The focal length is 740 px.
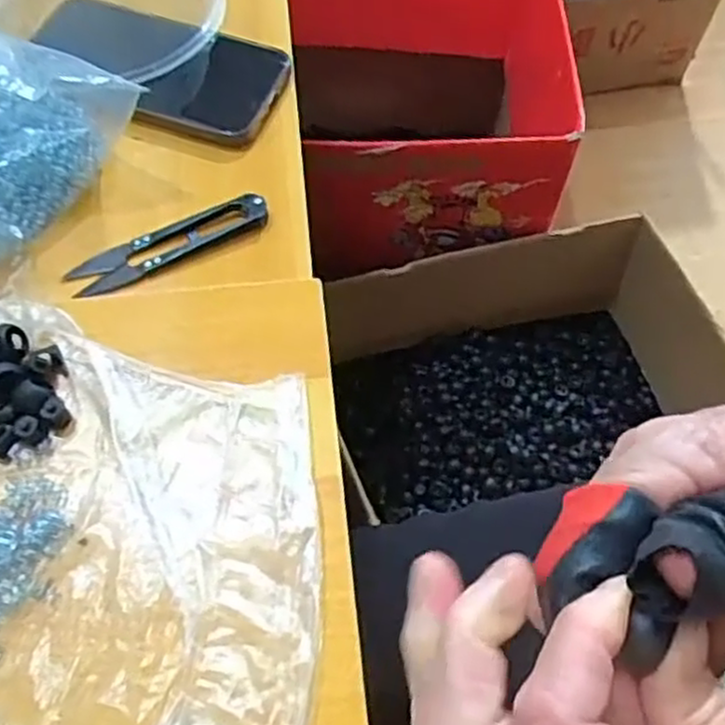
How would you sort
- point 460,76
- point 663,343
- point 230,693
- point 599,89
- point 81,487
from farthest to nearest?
point 599,89, point 460,76, point 663,343, point 81,487, point 230,693

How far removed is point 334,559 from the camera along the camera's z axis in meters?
0.295

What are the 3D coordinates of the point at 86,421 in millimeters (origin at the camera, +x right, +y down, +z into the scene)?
(-120, 26, 319)

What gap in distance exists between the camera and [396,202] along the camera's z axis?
658 millimetres

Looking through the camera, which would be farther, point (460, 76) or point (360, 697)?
point (460, 76)

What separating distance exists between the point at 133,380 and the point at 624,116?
3.312 ft

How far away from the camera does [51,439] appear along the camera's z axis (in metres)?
0.316

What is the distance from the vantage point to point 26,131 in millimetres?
358

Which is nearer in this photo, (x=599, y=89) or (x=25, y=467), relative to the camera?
(x=25, y=467)

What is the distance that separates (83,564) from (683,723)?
0.726 feet

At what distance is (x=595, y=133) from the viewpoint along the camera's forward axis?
105.8 cm

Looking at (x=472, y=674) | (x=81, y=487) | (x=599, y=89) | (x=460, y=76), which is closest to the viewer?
(x=472, y=674)

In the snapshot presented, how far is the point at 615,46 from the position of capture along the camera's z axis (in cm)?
106.5

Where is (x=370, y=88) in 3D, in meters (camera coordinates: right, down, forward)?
(0.010, -0.358, 0.964)

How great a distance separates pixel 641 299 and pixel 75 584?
2.047 feet

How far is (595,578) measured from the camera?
7.20 inches

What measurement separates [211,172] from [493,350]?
0.460m

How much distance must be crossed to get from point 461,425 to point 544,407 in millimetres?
91

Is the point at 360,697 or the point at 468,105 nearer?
the point at 360,697

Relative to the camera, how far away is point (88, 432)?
12.46 inches

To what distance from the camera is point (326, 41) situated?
91.9 cm

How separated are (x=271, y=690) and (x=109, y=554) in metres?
0.084

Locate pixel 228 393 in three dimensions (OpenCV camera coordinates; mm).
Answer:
(-59, 14, 326)
